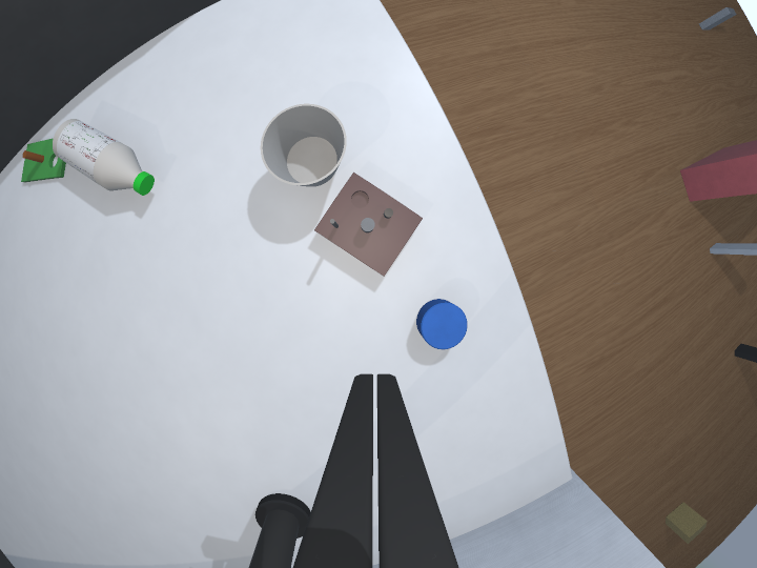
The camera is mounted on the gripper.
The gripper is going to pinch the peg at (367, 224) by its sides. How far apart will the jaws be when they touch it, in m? roughly 0.015 m
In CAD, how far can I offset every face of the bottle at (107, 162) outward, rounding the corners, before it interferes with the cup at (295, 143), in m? roughly 0.176 m
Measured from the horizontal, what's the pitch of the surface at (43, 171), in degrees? roughly 1 deg
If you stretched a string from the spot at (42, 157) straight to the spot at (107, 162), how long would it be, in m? roughly 0.237 m
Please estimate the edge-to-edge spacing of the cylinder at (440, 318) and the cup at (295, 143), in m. roughly 0.191 m
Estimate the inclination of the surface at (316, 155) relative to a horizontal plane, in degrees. roughly 0 deg
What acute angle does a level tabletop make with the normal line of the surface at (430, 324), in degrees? roughly 90 deg
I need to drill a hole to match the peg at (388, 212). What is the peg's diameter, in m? roughly 0.010 m
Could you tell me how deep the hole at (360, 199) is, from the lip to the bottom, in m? roughly 0.006 m
